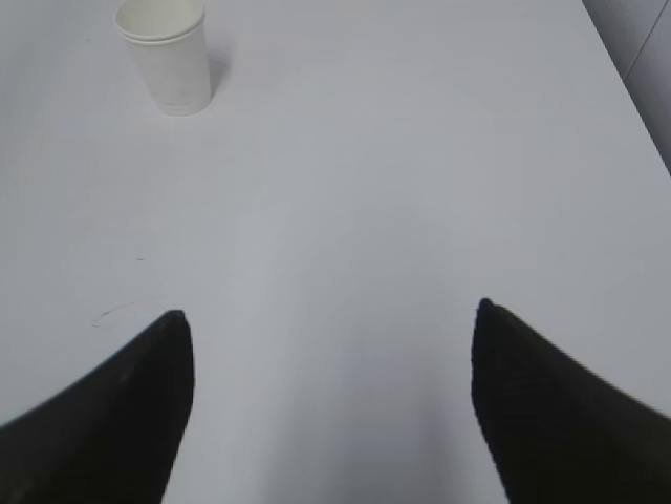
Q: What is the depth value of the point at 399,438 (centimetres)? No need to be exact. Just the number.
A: 30
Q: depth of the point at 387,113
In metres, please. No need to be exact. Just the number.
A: 0.48
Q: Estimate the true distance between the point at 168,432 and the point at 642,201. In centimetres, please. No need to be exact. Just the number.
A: 42
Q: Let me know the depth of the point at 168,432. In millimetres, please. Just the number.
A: 98
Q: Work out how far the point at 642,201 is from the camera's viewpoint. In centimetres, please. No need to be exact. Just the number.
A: 42
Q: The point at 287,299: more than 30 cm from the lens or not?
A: yes
